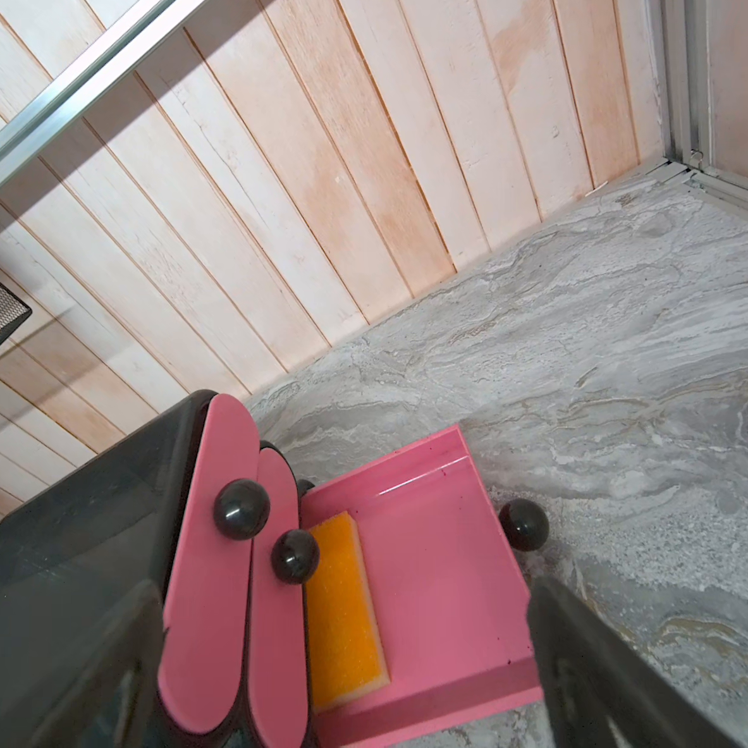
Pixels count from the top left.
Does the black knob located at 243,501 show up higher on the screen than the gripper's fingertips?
Yep.

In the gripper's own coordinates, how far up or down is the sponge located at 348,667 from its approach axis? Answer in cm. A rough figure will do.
Down by 20 centimeters.

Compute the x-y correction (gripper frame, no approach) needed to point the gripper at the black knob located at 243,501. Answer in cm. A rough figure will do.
Left by 6 centimeters, then down by 8 centimeters.

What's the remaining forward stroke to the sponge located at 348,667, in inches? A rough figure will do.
Approximately 4 inches.

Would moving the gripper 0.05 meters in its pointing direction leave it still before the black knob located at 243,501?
Yep.

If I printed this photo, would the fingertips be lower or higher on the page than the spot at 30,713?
Higher.

